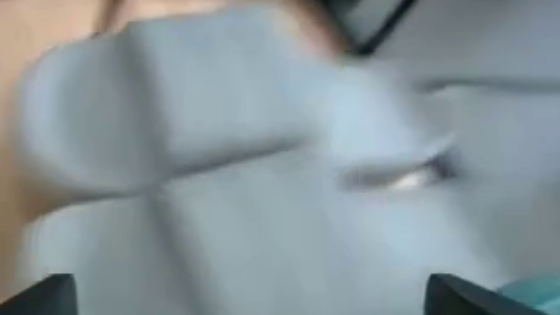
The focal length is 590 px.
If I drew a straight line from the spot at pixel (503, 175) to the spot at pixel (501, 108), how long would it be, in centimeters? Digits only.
42.5
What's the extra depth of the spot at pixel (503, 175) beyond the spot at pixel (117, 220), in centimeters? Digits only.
205.1
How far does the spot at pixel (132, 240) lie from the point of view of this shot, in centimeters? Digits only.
22.8
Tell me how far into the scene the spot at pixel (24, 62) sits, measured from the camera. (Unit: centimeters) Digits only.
35.3
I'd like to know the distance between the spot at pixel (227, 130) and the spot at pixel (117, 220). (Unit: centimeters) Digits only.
6.1
